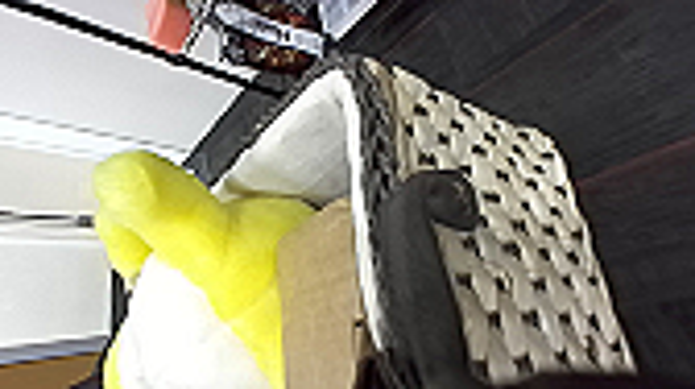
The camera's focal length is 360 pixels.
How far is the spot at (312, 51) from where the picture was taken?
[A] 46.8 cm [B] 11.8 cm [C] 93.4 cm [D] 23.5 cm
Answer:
C
